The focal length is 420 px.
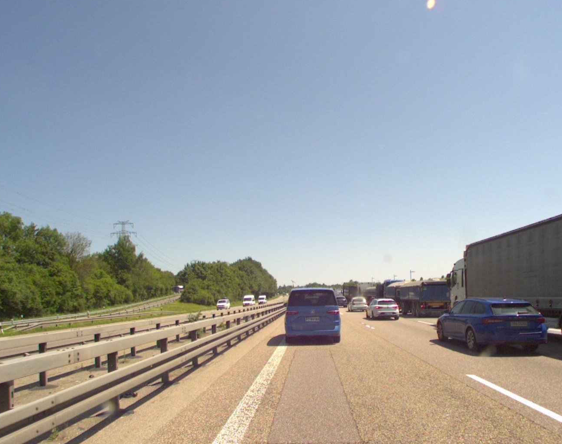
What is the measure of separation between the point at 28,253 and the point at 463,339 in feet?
227

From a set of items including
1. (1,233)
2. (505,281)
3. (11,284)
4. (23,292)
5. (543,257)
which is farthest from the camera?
(1,233)

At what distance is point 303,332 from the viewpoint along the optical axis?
42.5 feet

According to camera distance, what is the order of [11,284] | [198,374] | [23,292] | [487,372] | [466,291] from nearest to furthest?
[487,372] → [198,374] → [466,291] → [11,284] → [23,292]

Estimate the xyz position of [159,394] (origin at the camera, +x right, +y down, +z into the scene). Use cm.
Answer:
(-196, 274, 650)

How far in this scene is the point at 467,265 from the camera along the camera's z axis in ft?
65.9

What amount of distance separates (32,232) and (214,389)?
71759mm

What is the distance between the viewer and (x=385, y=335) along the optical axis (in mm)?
15734

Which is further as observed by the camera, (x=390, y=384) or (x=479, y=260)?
(x=479, y=260)

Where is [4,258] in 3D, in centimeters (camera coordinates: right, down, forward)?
(-3800, 530, 5972)

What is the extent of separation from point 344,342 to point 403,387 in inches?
280

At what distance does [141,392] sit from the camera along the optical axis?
22.0ft

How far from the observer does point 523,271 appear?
1456 cm

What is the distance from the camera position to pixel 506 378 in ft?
23.3

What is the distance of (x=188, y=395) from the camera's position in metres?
6.41

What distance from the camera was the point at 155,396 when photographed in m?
6.47

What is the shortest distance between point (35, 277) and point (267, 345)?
5908 cm

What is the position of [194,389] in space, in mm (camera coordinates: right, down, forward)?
(-1488, 2814, 6867)

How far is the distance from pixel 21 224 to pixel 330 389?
2794 inches

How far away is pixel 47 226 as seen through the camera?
230 feet

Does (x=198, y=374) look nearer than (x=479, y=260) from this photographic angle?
Yes

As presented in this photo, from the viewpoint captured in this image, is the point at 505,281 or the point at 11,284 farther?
the point at 11,284

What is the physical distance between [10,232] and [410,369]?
70.6 m
